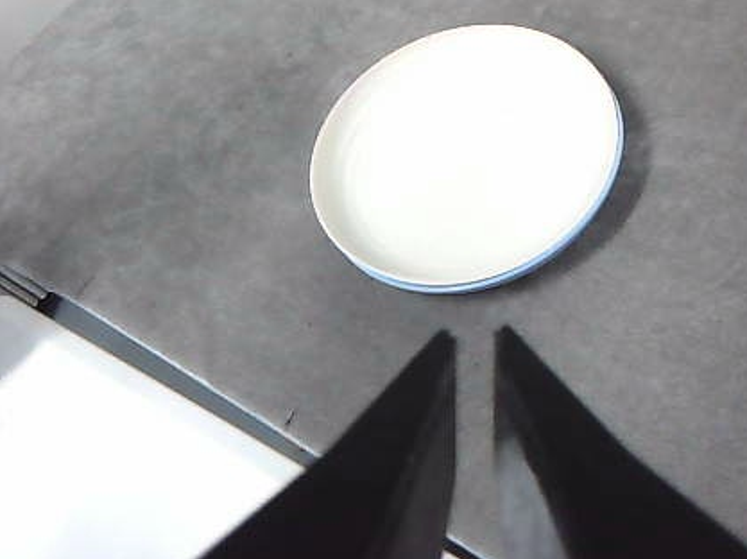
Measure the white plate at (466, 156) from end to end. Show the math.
Real size ≈ 19.7 cm
Edge pixels: (359, 265), (574, 49)
Apparent size = √((574 − 359)² + (265 − 49)²) = 305 px
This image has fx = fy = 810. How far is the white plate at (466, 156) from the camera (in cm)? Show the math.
Depth = focal length × real size ÷ apparent size = 810 × 19.7 ÷ 305 = 52.3 cm
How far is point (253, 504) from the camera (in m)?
0.445
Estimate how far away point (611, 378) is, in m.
0.422
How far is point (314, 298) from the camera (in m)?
0.517
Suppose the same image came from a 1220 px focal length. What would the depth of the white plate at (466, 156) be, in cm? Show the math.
Depth = focal length × real size ÷ apparent size = 1220 × 19.7 ÷ 305 = 78.8 cm
